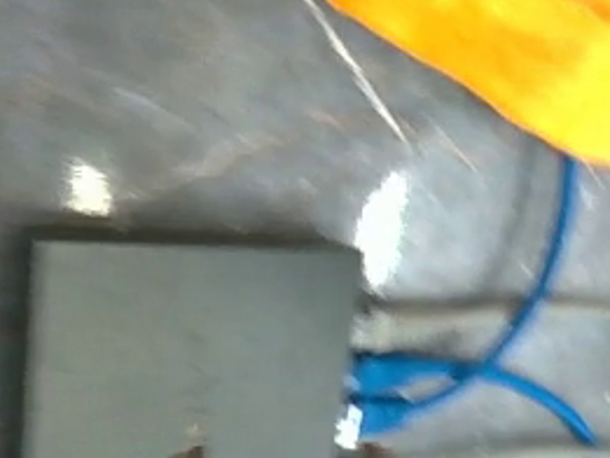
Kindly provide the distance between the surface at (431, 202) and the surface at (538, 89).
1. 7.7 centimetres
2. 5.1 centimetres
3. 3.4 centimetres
2. 5.1 centimetres
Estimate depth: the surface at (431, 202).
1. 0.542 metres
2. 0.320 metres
2. 0.320 metres
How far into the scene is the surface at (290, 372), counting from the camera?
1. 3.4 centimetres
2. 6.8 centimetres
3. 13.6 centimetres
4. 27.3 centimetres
4. 27.3 centimetres
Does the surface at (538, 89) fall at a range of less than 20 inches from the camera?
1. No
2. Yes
2. Yes
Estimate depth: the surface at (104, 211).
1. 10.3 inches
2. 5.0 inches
1. 10.3 inches
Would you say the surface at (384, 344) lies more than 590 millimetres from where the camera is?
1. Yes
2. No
2. No
